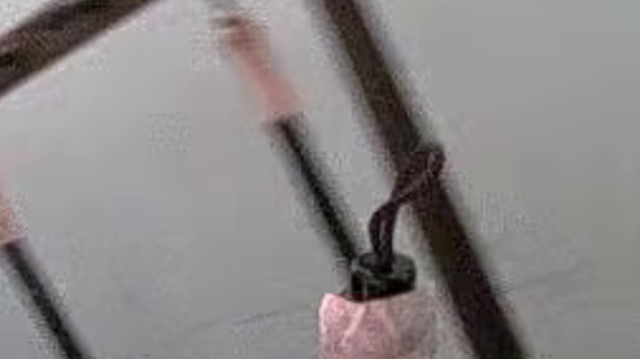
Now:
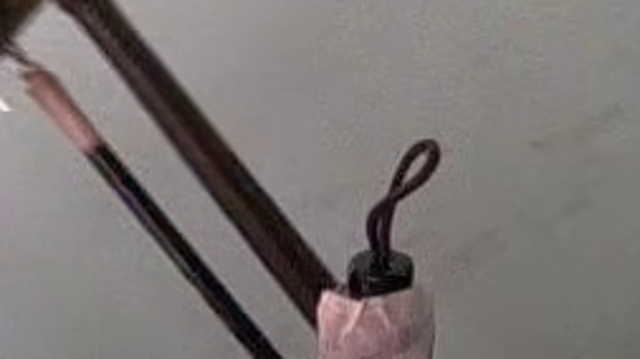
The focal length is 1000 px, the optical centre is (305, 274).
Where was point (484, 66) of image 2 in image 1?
[638, 92]
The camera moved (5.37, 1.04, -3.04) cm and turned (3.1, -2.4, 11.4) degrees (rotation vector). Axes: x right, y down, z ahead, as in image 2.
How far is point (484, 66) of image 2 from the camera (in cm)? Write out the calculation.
Match in image 1: (638, 92)
Lens distortion: small
Corrected for the turn = (638, 92) rotated by (-3.1, 2.4, -11.4) degrees = (644, 79)
Shift in x = 644 - 484 = 160 px
Pixels from centre = 644 - 305 = 339 px
Depth = (focal length × move right - pixels from centre × move ahead) / shift = (1000 × 5.37 - 339 × (-3.04)) / 160 = (5370 - (-1030.56)) / 160 = 6400.56 / 160 = 40.0 cm
